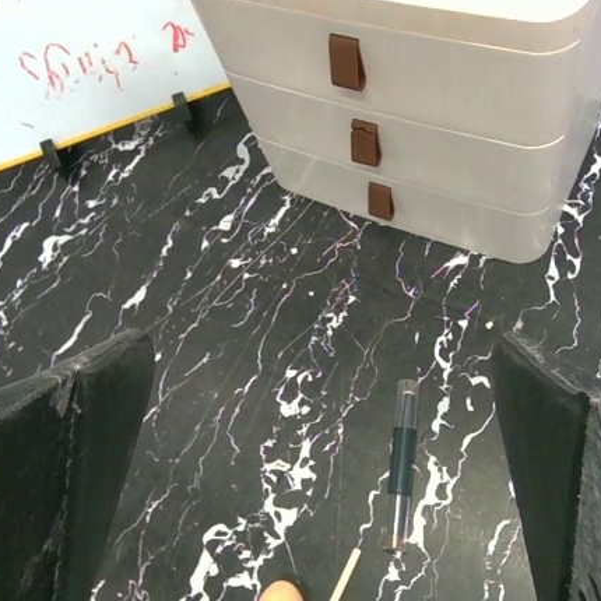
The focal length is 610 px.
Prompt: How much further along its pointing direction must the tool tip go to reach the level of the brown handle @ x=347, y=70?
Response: 10.3 in

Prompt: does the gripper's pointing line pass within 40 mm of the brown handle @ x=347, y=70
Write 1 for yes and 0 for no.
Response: 0

